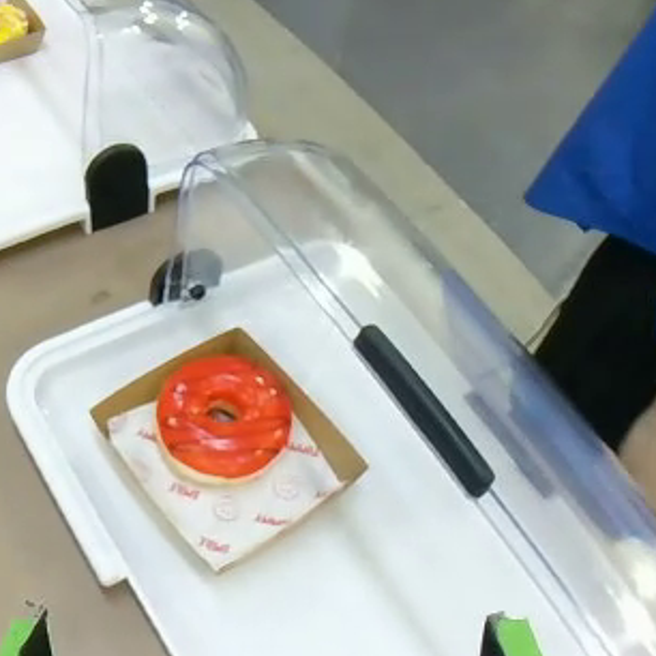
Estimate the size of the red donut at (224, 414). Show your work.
Physical span ≈ 8.8 cm
Opposite edges: (157, 419), (290, 419)
Apparent span = 290 - 157 = 133 px
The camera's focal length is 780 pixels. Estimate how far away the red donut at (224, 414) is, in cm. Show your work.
Distance from the camera = focal length × physical span / apparent span = 780 × 8.8 / 133 = 51.6 cm
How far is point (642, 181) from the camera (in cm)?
58.3
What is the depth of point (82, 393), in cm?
53.2
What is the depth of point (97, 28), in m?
0.495
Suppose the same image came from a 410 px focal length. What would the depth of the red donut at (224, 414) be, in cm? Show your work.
Distance from the camera = focal length × physical span / apparent span = 410 × 8.8 / 133 = 27.1 cm
